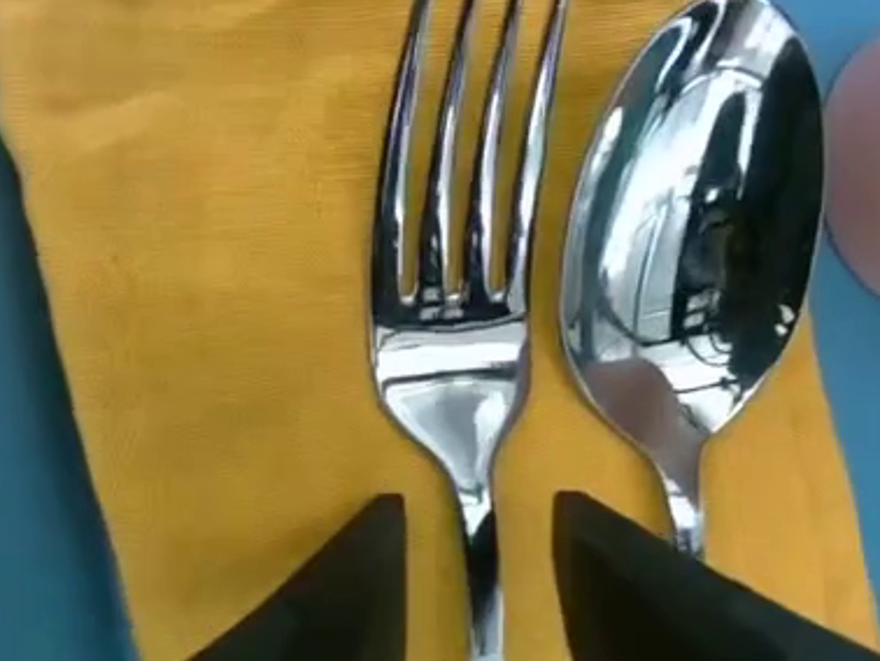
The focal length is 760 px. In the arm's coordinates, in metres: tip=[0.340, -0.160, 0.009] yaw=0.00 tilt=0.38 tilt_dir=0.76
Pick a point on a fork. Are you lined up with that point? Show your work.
Fork: pixel (452, 354)
Where the gripper would land: (473, 515)
Error right in the picture ≈ -0.002 m
Error up in the picture ≈ 0.024 m
Picture right, in the arm's axes = (cos(yaw), sin(yaw)) = (cos(0.00), sin(0.00)) = (1.000, 0.000)
Picture up, in the arm's axes = (-sin(yaw), cos(yaw)) = (0.000, 1.000)
Move = error right * picture right + error up * picture up = -0.002 * (1.000, 0.000) + 0.024 * (0.000, 1.000) = (-0.002, 0.024) m
Target = tip + move = (0.340, -0.160) + (-0.002, 0.024) = (0.338, -0.136) m
Distance to move = sqrt((-0.002)^2 + 0.024^2) = 0.024 m
Lined up (within 0.02 m)? 0.024 >= 0.02, so no
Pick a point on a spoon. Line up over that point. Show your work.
Spoon: pixel (690, 264)
Where the gripper would land: (473, 515)
Error right in the picture ≈ 0.037 m
Error up in the picture ≈ 0.037 m
Picture right, in the arm's axes = (cos(yaw), sin(yaw)) = (cos(0.00), sin(0.00)) = (1.000, 0.000)
Picture up, in the arm's axes = (-sin(yaw), cos(yaw)) = (0.000, 1.000)
Move = error right * picture right + error up * picture up = 0.037 * (1.000, 0.000) + 0.037 * (0.000, 1.000) = (0.037, 0.037) m
Target = tip + move = (0.340, -0.160) + (0.037, 0.037) = (0.377, -0.123) m
Distance to move = sqrt(0.037^2 + 0.037^2) = 0.052 m
Already lined up (within 0.02 m)? 0.052 >= 0.02, so no
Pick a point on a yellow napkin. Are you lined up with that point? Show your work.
Yellow napkin: pixel (192, 308)
Where the gripper would land: (473, 515)
Error right in the picture ≈ -0.038 m
Error up in the picture ≈ 0.031 m
Picture right, in the arm's axes = (cos(yaw), sin(yaw)) = (cos(0.00), sin(0.00)) = (1.000, 0.000)
Picture up, in the arm's axes = (-sin(yaw), cos(yaw)) = (0.000, 1.000)
Move = error right * picture right + error up * picture up = -0.038 * (1.000, 0.000) + 0.031 * (0.000, 1.000) = (-0.038, 0.031) m
Target = tip + move = (0.340, -0.160) + (-0.038, 0.031) = (0.302, -0.129) m
Distance to move = sqrt((-0.038)^2 + 0.031^2) = 0.049 m
Lined up (within 0.02 m)? 0.049 >= 0.02, so no
